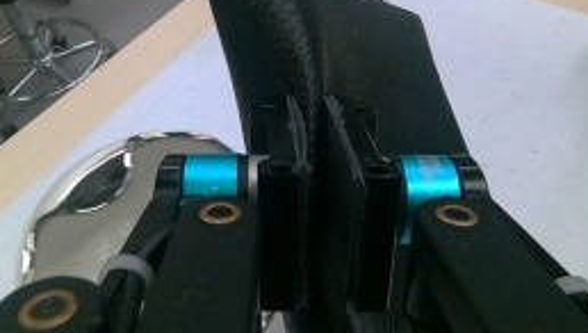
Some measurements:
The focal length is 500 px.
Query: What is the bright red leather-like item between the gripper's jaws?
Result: The leather-like item between the jaws is black, not red.
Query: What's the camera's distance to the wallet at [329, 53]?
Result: It's 122 mm away.
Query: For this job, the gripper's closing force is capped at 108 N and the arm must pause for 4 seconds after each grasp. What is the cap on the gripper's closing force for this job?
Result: The closing force is capped at 108 N.
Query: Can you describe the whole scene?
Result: Two black gripper jaws with blue metallic parts hold a black item with a leather-like texture. Below is a white surface with a light wood-coloured edge, and a shiny silver round object sits on the left. The wheeled metal base of a chair or stool is visible in the top left corner.
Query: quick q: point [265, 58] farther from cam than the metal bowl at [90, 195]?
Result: No.
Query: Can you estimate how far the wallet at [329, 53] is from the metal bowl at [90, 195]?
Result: Straight line: 146 mm.
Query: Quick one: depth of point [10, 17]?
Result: The depth is 1095 mm.
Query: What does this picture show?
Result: A black gripper with bright blue parts is closed around a black, leather-like item above a table, with a shiny silver round object nearby.
